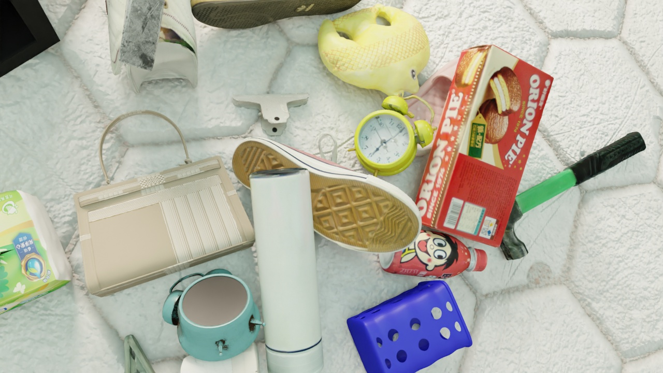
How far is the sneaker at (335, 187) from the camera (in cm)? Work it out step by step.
Edges: (232, 166), (420, 231)
Real size across the line of sight ≈ 24.3 cm
Size in pixels = √((420 - 232)² + (231 - 166)²) = 199 px
Focal length ≈ 480 px
Distance from the camera = focal length · real size / size in pixels = 480 · 24.3 / 199 = 58.6 cm
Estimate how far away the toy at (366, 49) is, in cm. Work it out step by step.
Edges: (318, 48), (429, 48)
Real size across the line of sight ≈ 15.4 cm
Size in pixels = 429 - 318 = 111 px
Distance from the camera = focal length · real size / size in pixels = 480 · 15.4 / 111 = 66.6 cm
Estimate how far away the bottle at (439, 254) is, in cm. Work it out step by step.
Edges: (379, 254), (485, 265)
Real size across the line of sight ≈ 13.9 cm
Size in pixels = √((485 - 379)² + (265 - 254)²) = 107 px
Distance from the camera = focal length · real size / size in pixels = 480 · 13.9 / 107 = 62.4 cm
